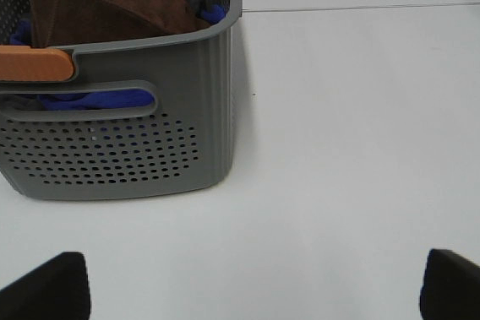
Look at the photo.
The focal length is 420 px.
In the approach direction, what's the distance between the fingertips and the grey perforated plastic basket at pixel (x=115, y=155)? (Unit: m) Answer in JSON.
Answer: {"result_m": 0.26}
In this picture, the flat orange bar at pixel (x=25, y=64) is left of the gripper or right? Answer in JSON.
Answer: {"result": "left"}
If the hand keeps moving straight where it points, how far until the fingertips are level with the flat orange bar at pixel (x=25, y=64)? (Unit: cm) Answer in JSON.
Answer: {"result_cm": 19}
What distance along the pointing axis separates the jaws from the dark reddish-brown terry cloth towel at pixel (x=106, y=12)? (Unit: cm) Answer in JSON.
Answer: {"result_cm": 37}
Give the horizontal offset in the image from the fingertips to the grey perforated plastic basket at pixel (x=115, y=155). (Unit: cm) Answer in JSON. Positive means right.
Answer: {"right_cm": -12}
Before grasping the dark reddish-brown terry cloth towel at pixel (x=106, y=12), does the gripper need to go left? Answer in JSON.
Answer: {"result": true}
